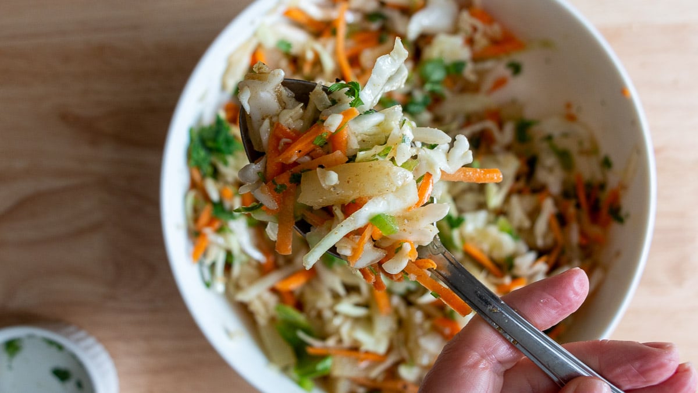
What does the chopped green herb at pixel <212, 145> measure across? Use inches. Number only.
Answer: 0.9
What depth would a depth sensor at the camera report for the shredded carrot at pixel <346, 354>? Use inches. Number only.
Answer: 13.9
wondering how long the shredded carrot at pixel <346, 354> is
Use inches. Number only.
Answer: 1.6
